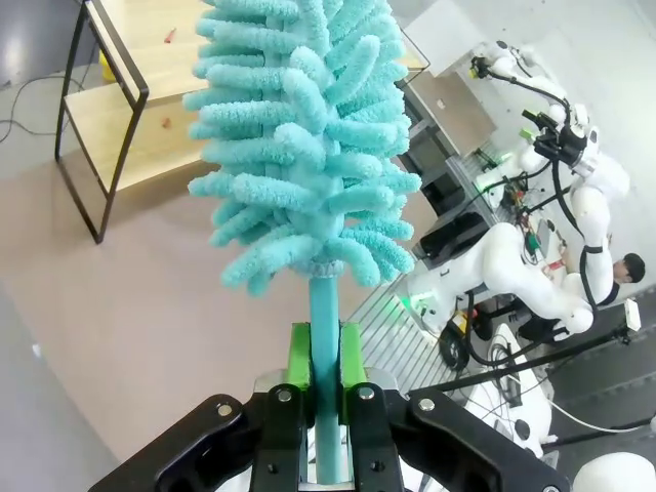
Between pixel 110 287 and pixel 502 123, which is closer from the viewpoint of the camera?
pixel 110 287

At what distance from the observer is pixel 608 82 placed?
2.64 meters

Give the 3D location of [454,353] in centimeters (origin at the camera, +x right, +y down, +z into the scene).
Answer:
(48.9, 36.2, 127.1)

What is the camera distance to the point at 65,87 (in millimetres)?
424

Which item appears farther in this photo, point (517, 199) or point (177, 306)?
point (517, 199)

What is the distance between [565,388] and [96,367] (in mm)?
3886

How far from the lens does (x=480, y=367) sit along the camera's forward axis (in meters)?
1.26

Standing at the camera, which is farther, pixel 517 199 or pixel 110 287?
pixel 517 199

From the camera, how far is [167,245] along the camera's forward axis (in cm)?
64.9

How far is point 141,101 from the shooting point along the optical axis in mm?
318

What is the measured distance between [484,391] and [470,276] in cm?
42.0

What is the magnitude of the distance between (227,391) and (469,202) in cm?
197.0

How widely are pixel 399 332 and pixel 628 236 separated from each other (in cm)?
373.1

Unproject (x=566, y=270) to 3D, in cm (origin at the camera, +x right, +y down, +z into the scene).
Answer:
(191.2, 12.3, 246.6)

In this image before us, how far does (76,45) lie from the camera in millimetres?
371

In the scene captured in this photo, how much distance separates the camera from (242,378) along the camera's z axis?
0.65m

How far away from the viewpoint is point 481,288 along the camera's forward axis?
116.6 centimetres
